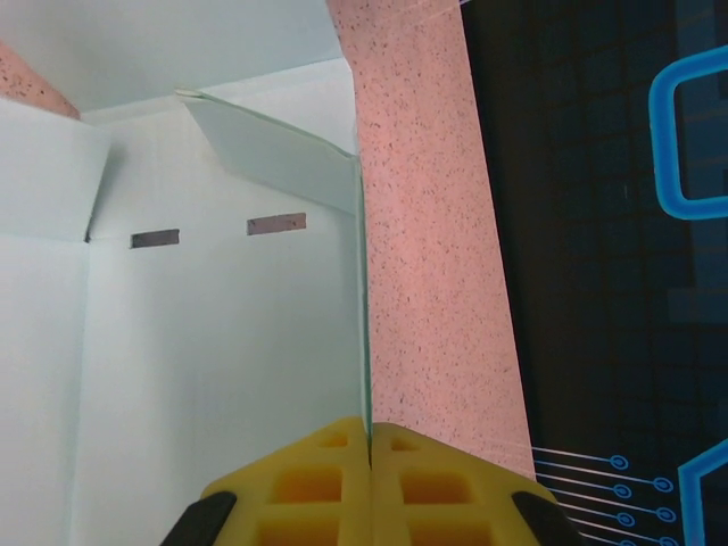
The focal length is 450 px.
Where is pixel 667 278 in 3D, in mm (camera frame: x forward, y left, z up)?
(410, -280, -1)

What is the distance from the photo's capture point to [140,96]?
0.174 metres

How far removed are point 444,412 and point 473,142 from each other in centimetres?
25.2

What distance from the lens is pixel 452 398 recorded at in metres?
0.370

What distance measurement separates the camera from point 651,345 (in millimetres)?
433

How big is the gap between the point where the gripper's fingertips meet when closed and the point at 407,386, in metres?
0.232

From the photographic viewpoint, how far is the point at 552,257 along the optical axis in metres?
0.466

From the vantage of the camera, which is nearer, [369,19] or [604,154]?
[369,19]

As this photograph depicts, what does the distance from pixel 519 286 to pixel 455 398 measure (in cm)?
17.9

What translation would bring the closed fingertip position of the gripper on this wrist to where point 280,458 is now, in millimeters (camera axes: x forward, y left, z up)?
(-20, 15, 5)

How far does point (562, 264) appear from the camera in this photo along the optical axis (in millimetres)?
462

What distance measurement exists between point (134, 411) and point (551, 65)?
0.440 meters

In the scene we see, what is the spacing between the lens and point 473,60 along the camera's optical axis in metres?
0.454

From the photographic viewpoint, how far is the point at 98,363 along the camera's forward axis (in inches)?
6.30

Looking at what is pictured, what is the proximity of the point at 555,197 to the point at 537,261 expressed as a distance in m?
0.070

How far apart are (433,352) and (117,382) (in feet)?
0.786

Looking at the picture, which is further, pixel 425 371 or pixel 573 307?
pixel 573 307

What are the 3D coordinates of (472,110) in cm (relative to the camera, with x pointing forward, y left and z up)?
(43.1, -10.4, 16.2)

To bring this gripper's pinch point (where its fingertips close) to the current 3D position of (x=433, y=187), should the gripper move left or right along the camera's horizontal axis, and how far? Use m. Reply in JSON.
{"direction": "right", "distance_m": 0.054}

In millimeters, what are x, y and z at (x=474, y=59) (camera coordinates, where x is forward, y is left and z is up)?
(453, -112, 223)

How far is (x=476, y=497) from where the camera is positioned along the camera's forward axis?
6.5cm

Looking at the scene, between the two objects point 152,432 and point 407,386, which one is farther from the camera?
point 407,386

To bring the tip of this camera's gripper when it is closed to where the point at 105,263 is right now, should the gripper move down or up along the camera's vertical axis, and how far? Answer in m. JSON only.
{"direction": "up", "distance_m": 0.040}

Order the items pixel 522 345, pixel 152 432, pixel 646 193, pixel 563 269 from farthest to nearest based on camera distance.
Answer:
pixel 522 345 > pixel 563 269 > pixel 646 193 > pixel 152 432

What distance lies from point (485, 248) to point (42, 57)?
36.9 centimetres

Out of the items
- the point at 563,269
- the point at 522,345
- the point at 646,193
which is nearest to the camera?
the point at 646,193

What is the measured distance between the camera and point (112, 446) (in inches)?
6.14
